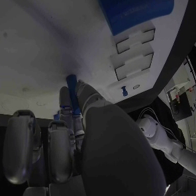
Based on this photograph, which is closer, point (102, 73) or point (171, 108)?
point (102, 73)

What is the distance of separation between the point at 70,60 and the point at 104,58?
0.185ft

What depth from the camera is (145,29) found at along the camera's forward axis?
9.6 cm

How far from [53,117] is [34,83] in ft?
0.676

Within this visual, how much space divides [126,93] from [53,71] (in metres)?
0.174

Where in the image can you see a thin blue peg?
[72,88]

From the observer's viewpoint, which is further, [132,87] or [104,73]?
[132,87]

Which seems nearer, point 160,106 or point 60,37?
point 60,37

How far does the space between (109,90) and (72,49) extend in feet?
0.483

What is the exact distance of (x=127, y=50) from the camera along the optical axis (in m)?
0.116

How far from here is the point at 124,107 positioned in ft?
1.603

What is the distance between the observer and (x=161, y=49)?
5.40 inches

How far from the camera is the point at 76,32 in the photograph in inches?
3.48

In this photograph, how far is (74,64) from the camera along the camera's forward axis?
0.379 ft

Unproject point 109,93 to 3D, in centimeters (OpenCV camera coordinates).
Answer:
(3.2, -1.1, 24.9)

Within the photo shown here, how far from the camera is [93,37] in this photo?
101mm

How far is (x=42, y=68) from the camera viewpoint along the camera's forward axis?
0.319 feet

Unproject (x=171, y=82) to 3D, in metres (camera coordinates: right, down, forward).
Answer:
(1.190, -0.261, 1.180)
